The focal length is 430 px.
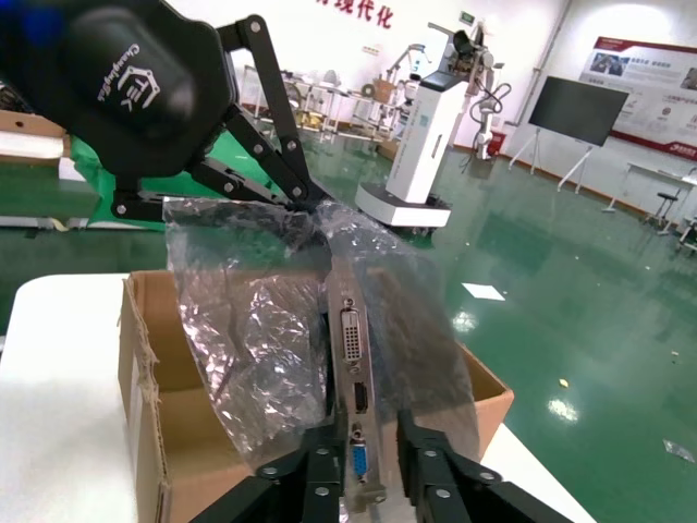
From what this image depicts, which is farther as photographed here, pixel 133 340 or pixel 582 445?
pixel 582 445

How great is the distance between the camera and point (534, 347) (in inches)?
89.23

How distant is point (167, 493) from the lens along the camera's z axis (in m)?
0.24

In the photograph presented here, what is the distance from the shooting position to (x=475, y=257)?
322.5 cm

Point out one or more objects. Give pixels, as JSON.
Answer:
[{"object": "graphics card", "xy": [351, 349]}, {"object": "crinkly translucent packaging", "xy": [252, 328]}]

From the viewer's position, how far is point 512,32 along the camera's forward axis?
6.07m

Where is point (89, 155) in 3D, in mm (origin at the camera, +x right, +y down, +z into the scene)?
(-691, -289, 1119)

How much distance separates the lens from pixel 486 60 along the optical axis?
287.1cm

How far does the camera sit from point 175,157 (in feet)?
0.64

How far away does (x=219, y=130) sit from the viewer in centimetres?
19.7

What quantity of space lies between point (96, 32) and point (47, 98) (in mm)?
35

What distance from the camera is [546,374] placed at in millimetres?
2064

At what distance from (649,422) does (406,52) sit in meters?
5.29

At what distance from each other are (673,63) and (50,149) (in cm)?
666.7

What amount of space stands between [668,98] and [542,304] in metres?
4.37

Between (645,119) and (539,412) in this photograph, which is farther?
(645,119)

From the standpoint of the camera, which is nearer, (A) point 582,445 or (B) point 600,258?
(A) point 582,445

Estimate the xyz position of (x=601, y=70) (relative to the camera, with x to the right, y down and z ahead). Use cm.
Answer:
(343.9, -266.1, 578.7)
